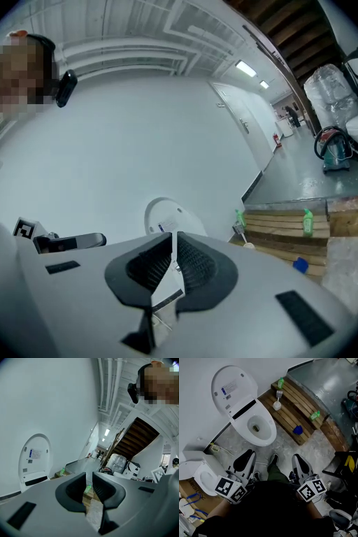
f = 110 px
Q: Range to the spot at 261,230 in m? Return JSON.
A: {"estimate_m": 0.877}
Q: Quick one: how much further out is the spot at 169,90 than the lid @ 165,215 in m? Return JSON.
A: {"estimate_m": 0.391}
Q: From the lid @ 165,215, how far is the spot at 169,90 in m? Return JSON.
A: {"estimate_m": 1.556}
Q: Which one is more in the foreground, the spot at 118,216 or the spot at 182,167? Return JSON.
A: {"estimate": "spot at 118,216"}
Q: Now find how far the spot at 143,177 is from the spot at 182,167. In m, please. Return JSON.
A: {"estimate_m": 0.396}
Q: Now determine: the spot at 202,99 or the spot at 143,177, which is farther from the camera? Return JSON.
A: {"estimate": "spot at 202,99"}
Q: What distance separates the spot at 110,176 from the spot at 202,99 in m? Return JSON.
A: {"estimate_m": 1.705}
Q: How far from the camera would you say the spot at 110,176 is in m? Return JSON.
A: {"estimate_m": 0.751}
